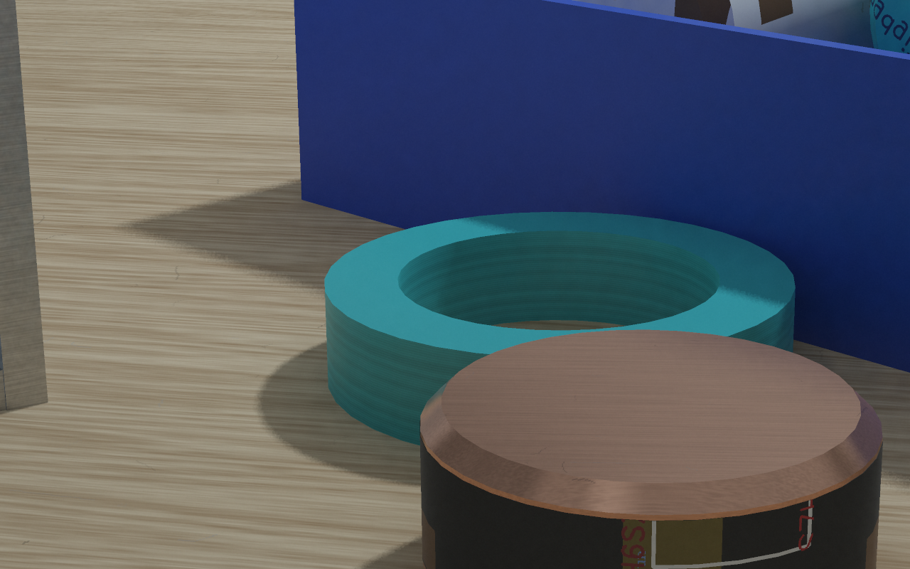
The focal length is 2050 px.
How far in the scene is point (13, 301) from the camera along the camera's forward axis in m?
0.466

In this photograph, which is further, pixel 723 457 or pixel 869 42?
pixel 869 42

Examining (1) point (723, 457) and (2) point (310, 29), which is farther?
(2) point (310, 29)

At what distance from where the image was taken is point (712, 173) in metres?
0.518

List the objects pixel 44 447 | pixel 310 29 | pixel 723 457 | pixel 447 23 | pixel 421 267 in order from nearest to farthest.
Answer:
pixel 723 457
pixel 44 447
pixel 421 267
pixel 447 23
pixel 310 29

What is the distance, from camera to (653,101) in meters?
0.526

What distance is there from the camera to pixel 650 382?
386 millimetres

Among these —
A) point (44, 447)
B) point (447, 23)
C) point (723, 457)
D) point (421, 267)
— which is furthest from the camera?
point (447, 23)

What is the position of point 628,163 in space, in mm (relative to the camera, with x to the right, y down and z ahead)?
(46, -32, 537)

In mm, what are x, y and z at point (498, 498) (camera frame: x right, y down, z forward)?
(7, 37, 350)

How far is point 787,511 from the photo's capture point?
1.130ft

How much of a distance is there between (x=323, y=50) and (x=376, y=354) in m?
0.186

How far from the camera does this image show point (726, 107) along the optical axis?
0.509 meters

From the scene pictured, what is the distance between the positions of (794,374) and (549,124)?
0.181 meters

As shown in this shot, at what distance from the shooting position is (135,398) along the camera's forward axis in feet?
1.571

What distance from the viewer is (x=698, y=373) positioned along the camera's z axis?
391 mm

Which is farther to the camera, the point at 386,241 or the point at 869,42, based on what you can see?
the point at 869,42

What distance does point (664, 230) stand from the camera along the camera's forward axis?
0.519 metres

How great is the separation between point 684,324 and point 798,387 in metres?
0.070

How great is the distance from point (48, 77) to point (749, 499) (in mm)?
531

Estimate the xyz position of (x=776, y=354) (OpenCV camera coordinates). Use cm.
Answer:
(6.3, 1.4, 40.0)

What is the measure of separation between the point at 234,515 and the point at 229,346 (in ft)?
0.333

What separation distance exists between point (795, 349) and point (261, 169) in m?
0.232
